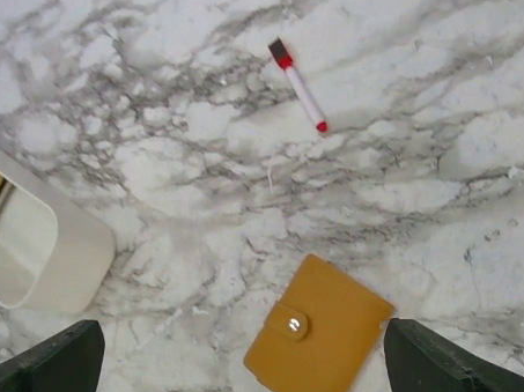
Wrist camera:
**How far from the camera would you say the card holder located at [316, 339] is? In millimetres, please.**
It's roughly 373mm from the lens.

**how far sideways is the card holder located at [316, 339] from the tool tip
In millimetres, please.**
About 44mm to the right, I think.

